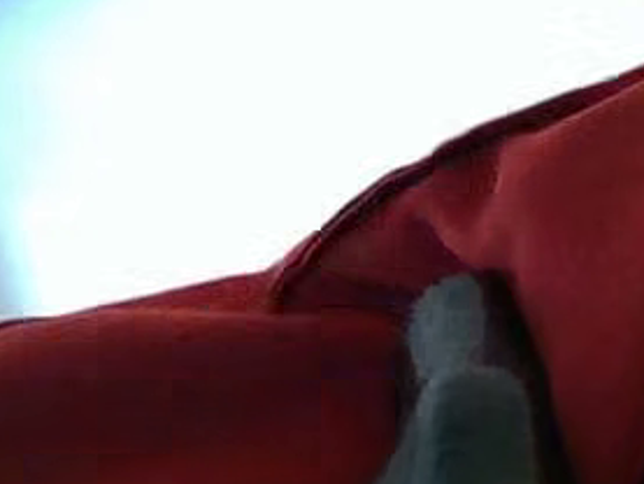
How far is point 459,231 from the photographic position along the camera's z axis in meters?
0.096

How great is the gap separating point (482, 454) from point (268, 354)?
49 mm

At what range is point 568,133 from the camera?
8.1 cm

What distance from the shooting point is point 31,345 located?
0.110m

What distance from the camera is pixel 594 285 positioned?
2.66 inches

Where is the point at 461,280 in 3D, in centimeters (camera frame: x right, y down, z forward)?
(1.2, 0.3, 8.4)

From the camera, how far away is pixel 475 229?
0.093m

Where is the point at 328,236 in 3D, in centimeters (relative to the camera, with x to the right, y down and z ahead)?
(0.1, -0.1, 10.8)

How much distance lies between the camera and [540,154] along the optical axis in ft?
0.268

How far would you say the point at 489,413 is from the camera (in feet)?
0.193

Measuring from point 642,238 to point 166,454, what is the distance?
56mm

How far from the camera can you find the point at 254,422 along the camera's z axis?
0.100m

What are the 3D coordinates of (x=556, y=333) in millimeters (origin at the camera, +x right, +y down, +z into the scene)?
(17, 7, 68)

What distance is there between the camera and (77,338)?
0.356ft
